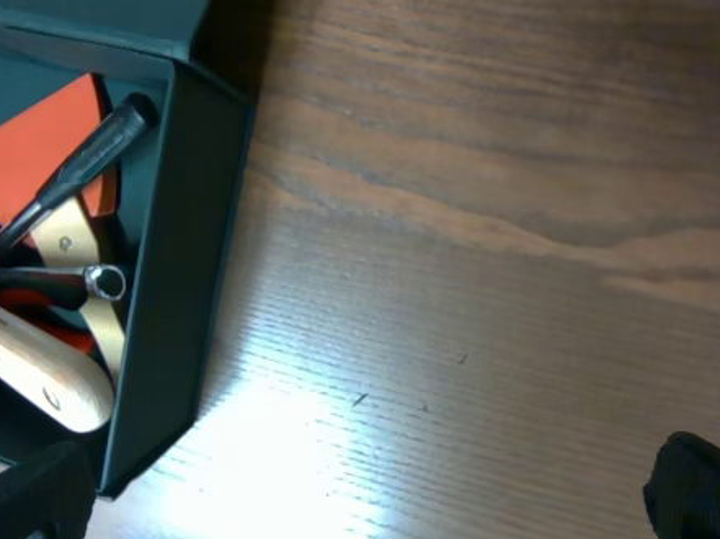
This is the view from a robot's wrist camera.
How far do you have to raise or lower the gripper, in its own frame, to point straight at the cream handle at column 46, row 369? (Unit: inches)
1.9 in down

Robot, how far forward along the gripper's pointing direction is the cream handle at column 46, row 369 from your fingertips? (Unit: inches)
4.3 in

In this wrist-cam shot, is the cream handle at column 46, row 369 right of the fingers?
no

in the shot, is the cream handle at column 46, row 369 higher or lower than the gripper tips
higher

